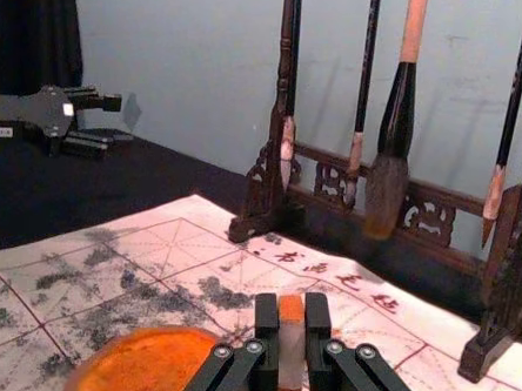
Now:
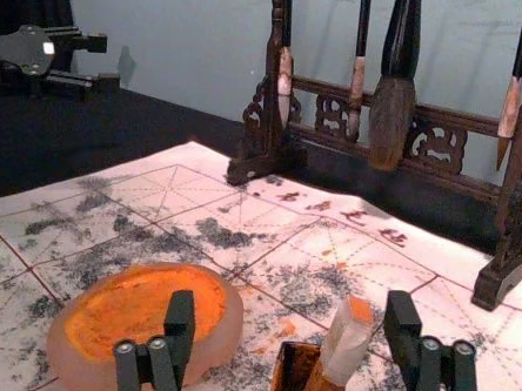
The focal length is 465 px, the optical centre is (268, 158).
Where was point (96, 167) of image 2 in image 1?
[103, 218]
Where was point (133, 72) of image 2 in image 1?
[139, 118]
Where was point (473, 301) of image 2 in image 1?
[459, 372]
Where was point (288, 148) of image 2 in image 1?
[288, 207]
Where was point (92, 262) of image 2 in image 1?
[100, 320]
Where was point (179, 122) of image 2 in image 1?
[183, 173]
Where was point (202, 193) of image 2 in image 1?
[205, 249]
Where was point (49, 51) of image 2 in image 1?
[69, 112]
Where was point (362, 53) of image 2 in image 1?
[361, 129]
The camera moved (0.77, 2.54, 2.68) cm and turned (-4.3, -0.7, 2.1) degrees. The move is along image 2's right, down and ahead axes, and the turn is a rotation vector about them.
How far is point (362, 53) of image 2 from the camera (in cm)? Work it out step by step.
Same point in image 1: (361, 129)
Lens distortion: small
With the camera's turn undone = (361, 129) rotated by (4.3, 0.7, -2.1) degrees = (366, 90)
Parallax in y = 90 − 53 = 37 px
Pixels from centre = 90 − 158 = -68 px
Depth = (focal length × move down − pixels from centre × move ahead) / parallax = (465 × 2.54 − (-68) × 2.68) / 37 = (1181.1 − (-182.24)) / 37 = 1363.34 / 37 = 36.8 cm
